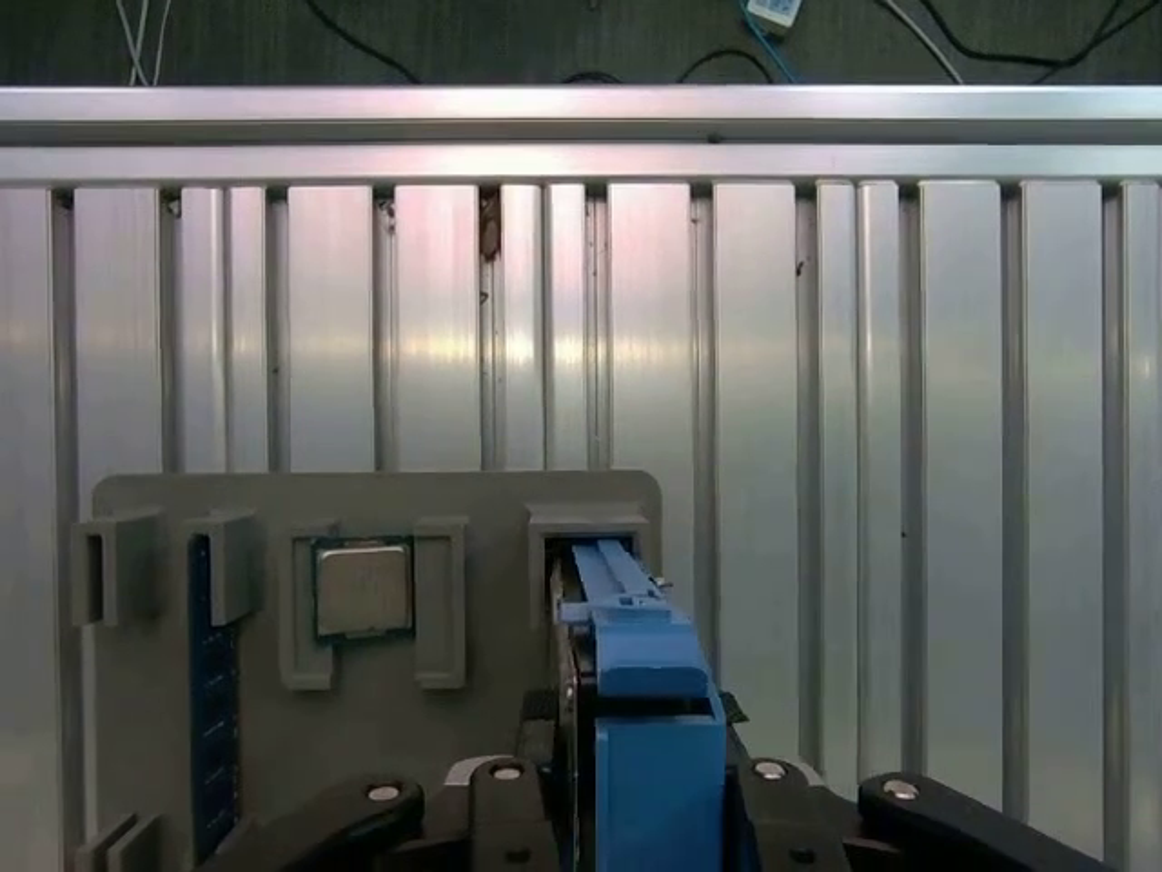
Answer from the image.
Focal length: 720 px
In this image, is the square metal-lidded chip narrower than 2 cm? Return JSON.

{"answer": false}

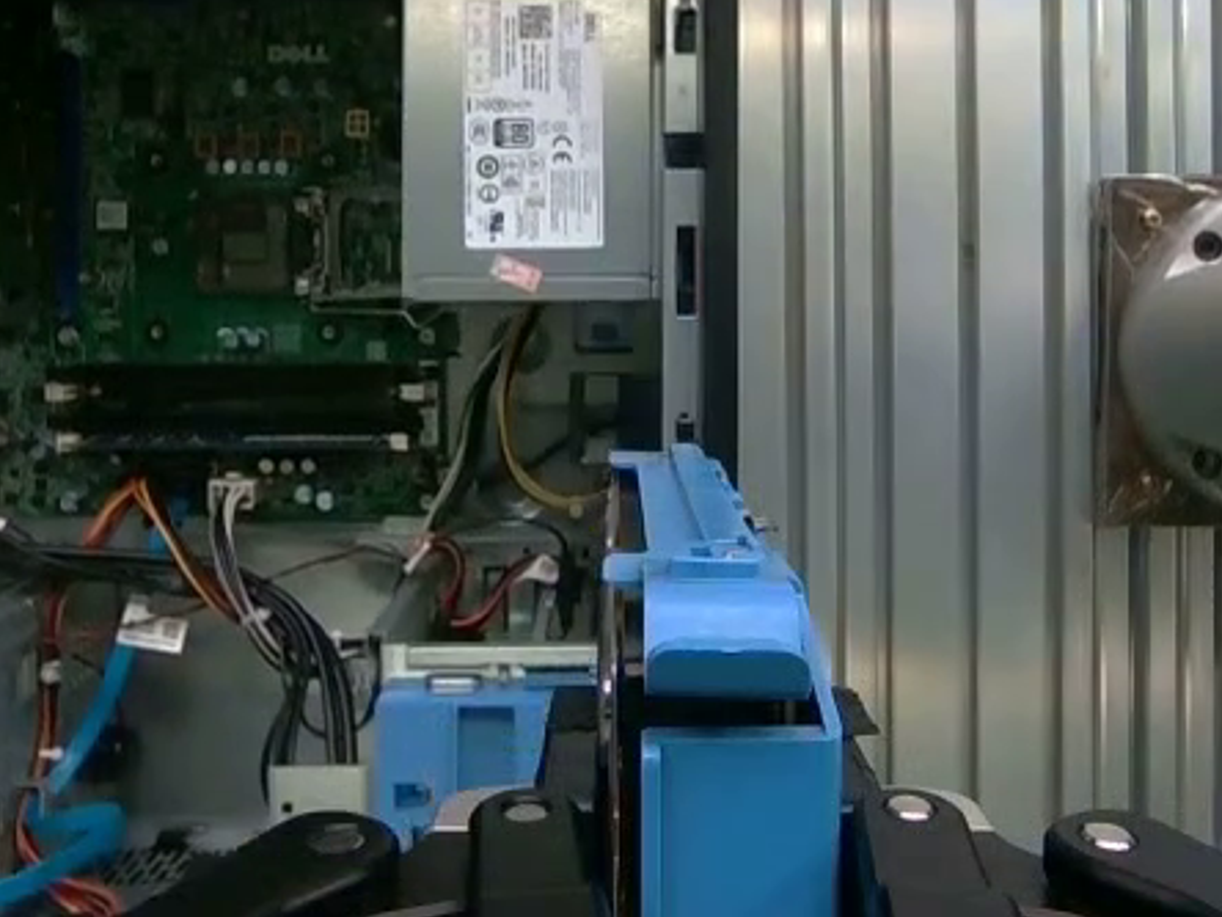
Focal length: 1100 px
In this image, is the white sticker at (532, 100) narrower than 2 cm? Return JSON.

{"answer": false}

